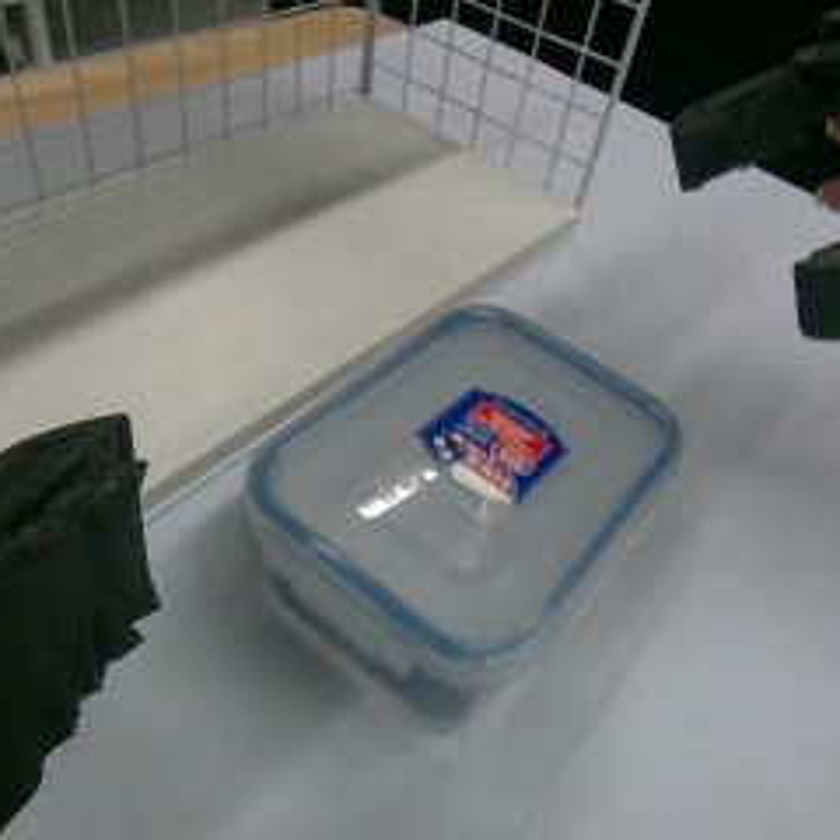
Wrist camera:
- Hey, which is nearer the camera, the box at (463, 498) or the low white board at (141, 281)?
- The box
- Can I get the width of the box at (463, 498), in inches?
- 3.7 inches
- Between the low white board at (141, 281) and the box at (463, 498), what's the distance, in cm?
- 17.4 centimetres
